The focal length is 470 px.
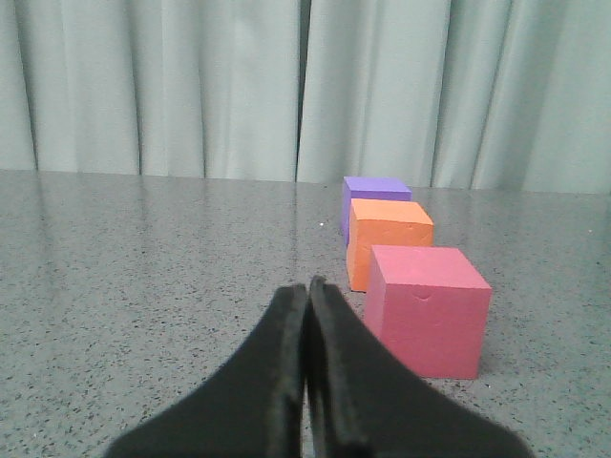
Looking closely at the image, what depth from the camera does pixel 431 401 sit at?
68mm

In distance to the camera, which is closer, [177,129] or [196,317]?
[196,317]

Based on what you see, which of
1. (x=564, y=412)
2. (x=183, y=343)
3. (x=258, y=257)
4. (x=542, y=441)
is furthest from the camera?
(x=258, y=257)

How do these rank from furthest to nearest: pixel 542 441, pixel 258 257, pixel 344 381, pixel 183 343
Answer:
pixel 258 257
pixel 183 343
pixel 542 441
pixel 344 381

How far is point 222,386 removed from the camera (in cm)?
7.1

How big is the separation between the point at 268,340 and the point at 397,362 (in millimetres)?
24

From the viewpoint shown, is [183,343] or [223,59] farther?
[223,59]

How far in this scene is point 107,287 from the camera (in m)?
0.37

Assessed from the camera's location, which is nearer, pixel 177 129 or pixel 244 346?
pixel 244 346

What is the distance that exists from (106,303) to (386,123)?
493mm

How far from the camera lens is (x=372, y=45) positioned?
678mm

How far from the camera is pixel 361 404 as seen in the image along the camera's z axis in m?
0.07

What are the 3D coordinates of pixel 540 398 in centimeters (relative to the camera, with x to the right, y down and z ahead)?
(13.2, 10.7, 26.6)

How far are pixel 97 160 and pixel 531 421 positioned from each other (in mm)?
660

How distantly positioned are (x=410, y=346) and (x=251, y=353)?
0.686ft

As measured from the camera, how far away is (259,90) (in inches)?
27.34

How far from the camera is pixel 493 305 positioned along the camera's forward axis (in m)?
0.37

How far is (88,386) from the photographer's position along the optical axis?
25.9 centimetres

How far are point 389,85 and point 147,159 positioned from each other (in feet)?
1.26

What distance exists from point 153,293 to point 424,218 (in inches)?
8.68

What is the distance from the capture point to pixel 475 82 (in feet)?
2.25

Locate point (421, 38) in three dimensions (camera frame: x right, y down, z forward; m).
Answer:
(0.162, -0.238, 0.663)

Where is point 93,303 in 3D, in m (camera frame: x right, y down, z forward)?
(-0.155, 0.070, 0.344)
